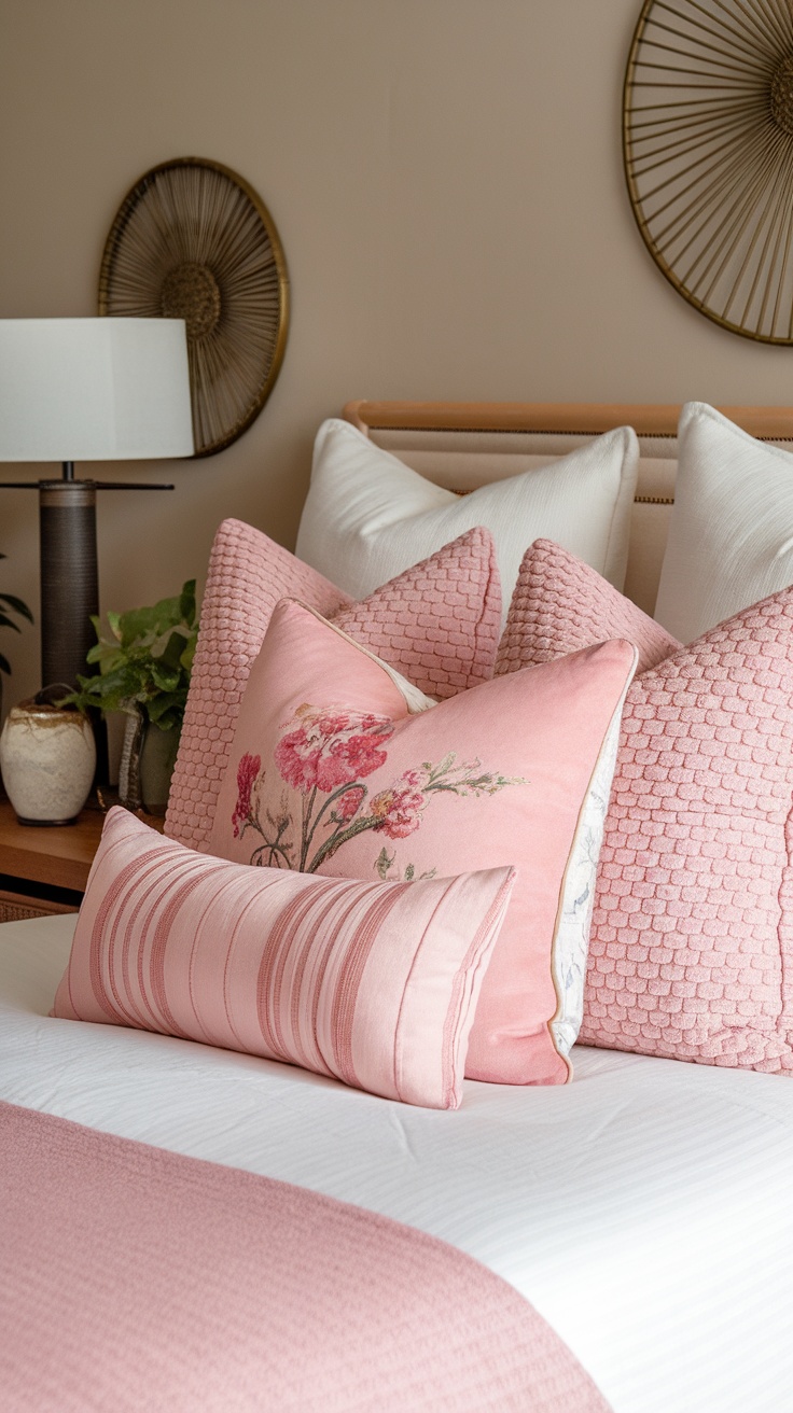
**Question:** How far is the round wall medallion at (204, 284) from the plant pot at (157, 768)? Roughly is fine. Say it as you would aloud.
**Answer:** one hundred one centimetres

**Question:** The plant pot at (157, 768) — real length? Roughly is fine. Say it as you would aloud.
**Answer:** fourteen centimetres

**Question:** What's the distance from my viewpoint to the round wall medallion at (204, 284)? Roughly is fine. Say it as you would aloud.
**Answer:** four hundred five centimetres

